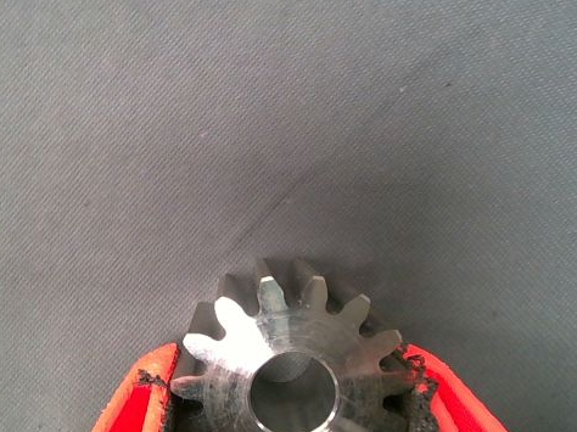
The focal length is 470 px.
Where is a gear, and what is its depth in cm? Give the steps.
Pixel: (292, 387)
Opposite edges: (186, 336), (377, 431)
Size in the image = √((377 - 186)² + (431 - 336)²) = 213 px
Real size ≈ 3.7 cm
Distance = focal length · real size / size in the image = 470 · 3.7 / 213 = 8.2 cm
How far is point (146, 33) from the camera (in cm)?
9.6
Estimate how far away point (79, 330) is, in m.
0.10
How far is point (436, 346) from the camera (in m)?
0.10
